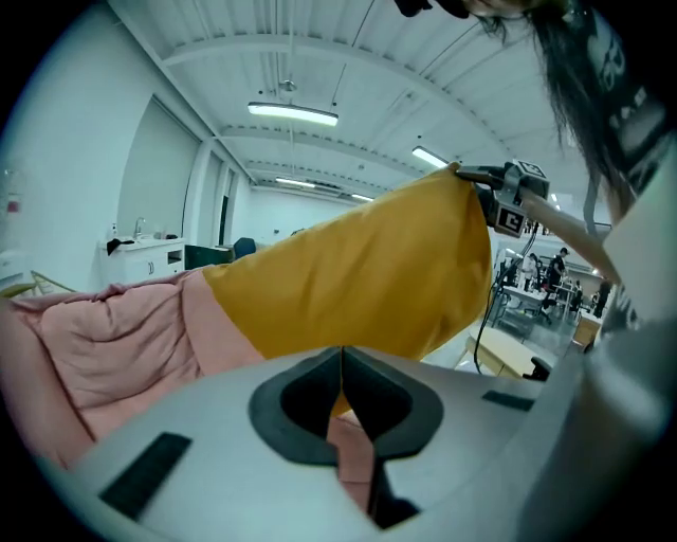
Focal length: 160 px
> What's the depth to the spot at 204,167?
a) 0.98 m
b) 2.12 m
c) 1.44 m
d) 3.12 m
b) 2.12 m
> Could you check which is nearer to the camera, the spot at 225,191 or the spot at 237,245?
a) the spot at 225,191
b) the spot at 237,245
b) the spot at 237,245
> Depth estimate for the spot at 267,186, please.
a) 2.09 m
b) 9.67 m
c) 4.50 m
c) 4.50 m
